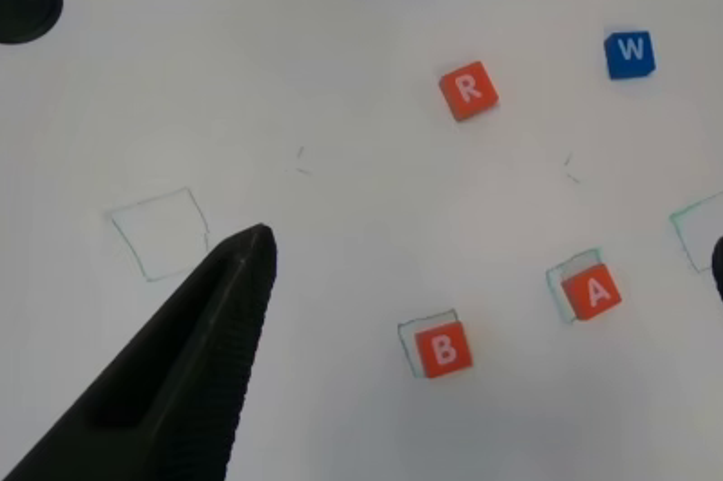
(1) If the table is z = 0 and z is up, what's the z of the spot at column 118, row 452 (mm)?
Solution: 301 mm
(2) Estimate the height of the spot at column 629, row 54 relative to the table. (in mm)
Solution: 16 mm
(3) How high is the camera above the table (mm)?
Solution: 381 mm
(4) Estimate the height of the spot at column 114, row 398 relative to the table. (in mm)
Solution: 292 mm
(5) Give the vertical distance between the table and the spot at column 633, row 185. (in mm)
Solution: 0 mm
